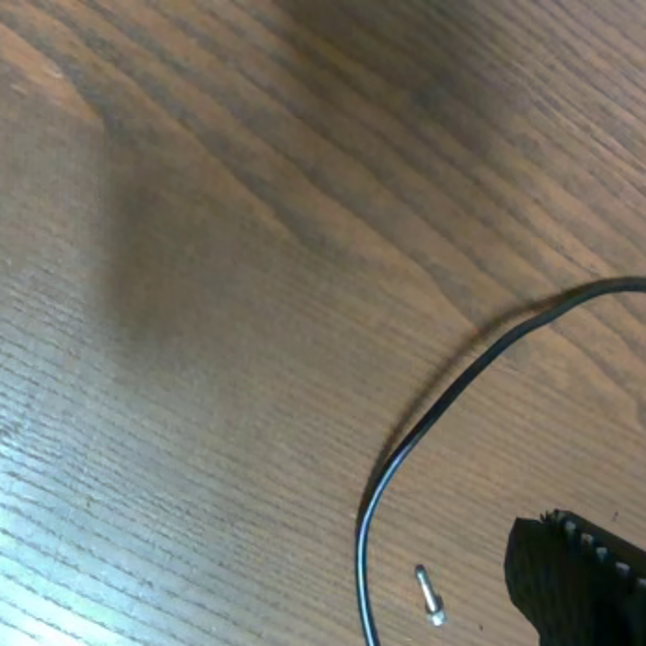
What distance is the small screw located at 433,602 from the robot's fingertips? It measures 7.2 in.
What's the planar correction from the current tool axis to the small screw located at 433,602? Move 3.1 in to the right and 5.1 in down.
